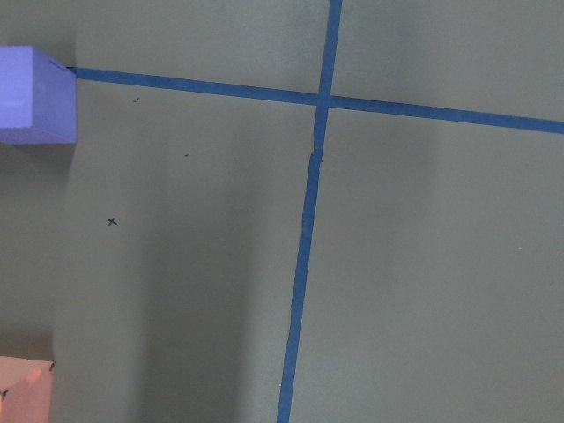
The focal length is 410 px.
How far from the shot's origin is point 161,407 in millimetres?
343

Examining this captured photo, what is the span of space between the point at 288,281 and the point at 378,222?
0.091 m

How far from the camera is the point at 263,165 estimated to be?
34.6 centimetres

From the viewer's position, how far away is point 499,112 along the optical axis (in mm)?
344

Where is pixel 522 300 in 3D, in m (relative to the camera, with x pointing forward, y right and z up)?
(0.339, 0.199, -0.076)

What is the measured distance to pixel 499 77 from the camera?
34.4 centimetres

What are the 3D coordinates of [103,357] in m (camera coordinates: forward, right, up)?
(0.345, -0.152, -0.125)

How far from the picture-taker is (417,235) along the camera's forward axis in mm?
342

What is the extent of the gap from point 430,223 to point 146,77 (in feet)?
0.891

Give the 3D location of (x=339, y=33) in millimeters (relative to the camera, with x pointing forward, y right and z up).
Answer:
(348, 48, 151)

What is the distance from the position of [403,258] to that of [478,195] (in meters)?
0.082

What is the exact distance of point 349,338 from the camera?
1.119 feet

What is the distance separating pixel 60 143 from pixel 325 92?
23.1 centimetres

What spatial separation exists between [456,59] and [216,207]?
0.785 feet

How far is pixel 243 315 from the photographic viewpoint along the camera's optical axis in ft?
1.126

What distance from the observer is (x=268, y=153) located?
346mm

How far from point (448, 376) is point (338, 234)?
14.9 centimetres

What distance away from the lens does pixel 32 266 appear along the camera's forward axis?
0.348m
